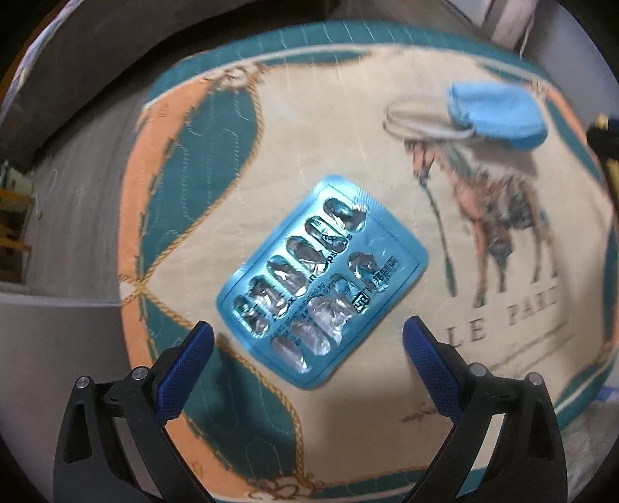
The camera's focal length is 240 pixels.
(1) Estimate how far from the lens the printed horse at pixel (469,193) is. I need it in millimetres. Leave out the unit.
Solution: 119
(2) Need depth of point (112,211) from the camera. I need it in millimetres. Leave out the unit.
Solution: 414
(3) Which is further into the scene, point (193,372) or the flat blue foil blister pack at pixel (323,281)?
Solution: flat blue foil blister pack at pixel (323,281)
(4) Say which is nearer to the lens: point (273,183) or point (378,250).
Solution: point (378,250)
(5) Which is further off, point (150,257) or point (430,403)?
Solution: point (150,257)
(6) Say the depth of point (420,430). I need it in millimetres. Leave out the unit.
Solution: 101
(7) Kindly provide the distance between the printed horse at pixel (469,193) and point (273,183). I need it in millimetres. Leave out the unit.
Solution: 119
